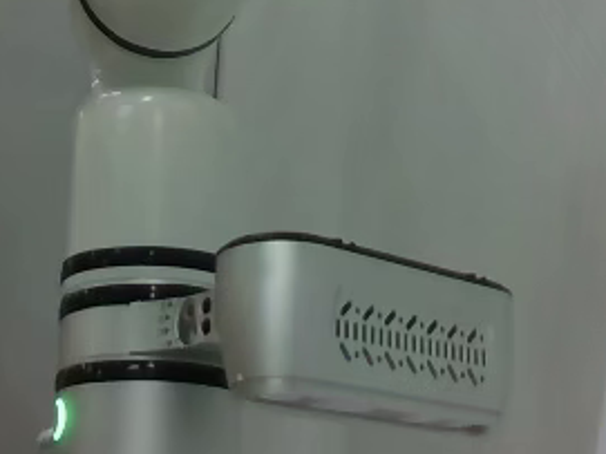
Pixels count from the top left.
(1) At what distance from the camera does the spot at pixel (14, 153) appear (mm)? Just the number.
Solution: 1913
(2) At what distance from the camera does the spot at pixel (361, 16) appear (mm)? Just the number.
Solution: 1537
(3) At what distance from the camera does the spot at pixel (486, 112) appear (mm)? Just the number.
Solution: 1266
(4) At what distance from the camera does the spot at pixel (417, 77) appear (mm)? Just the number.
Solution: 1399
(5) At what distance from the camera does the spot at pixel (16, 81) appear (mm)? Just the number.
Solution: 1890
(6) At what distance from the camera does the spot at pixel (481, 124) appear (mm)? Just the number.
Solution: 1275
